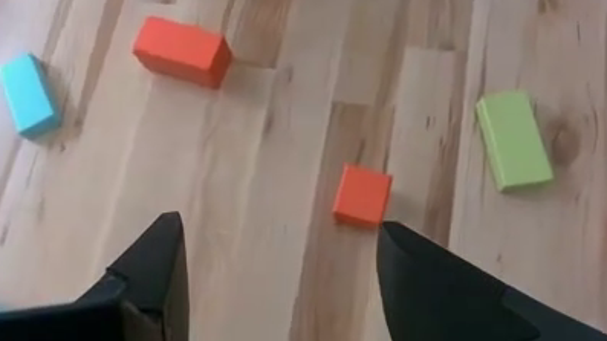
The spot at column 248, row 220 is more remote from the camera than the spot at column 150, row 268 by 255 mm.
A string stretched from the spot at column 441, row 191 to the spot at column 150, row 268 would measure 275 mm.
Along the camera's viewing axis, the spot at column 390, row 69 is 353 mm out.
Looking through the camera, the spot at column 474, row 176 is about 327 mm away.
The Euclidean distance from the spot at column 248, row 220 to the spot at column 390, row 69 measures 146 mm.
